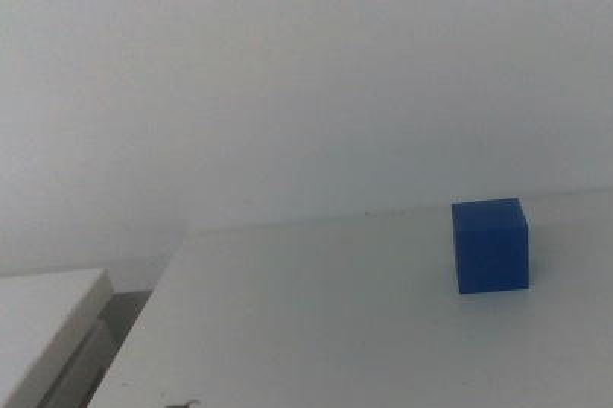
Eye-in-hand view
Tell me the distance from the viewpoint to the blue cube near (490, 247). In millimeters, please. Number only.

491

In the real world, how wide is the blue cube near (490, 247) (millimeters)? Number only.

51

